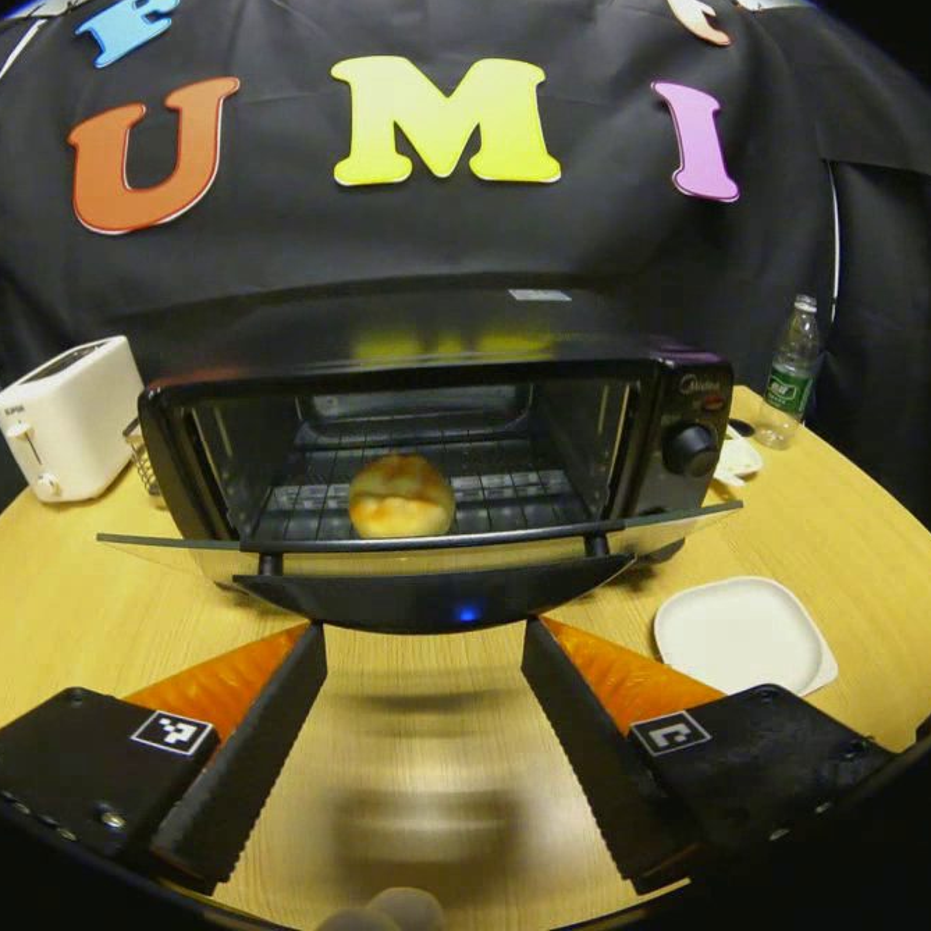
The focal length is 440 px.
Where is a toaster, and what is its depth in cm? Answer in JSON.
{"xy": [70, 416], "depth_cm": 33.6}
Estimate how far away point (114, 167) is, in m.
0.40
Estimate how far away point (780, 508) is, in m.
0.33
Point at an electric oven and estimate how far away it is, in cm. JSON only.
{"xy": [439, 443], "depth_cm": 37.4}
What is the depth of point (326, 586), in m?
0.13
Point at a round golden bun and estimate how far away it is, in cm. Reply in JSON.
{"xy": [400, 496], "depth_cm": 24.2}
